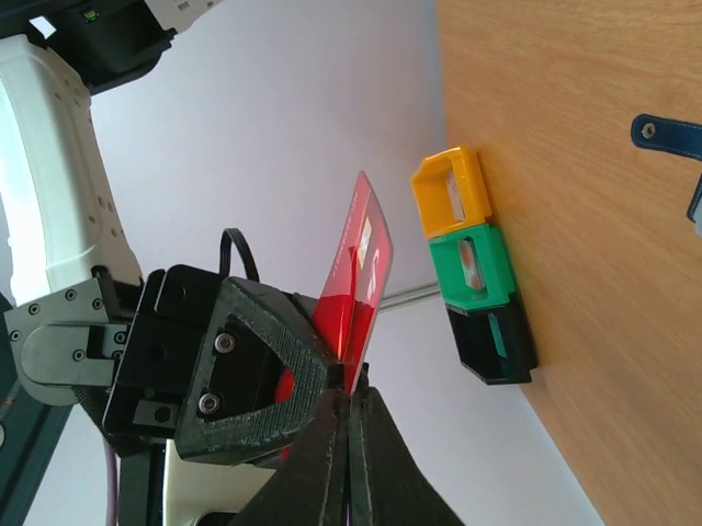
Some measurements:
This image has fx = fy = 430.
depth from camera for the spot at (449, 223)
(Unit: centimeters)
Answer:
77.5 centimeters.
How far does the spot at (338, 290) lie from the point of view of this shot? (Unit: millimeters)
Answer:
125 millimeters.
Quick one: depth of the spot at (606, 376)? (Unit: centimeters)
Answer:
46.3 centimeters.
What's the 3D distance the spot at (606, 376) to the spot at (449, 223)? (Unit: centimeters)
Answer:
38.0 centimeters.
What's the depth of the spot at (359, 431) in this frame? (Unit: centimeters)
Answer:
7.7 centimeters.
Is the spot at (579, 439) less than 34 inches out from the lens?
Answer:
Yep.
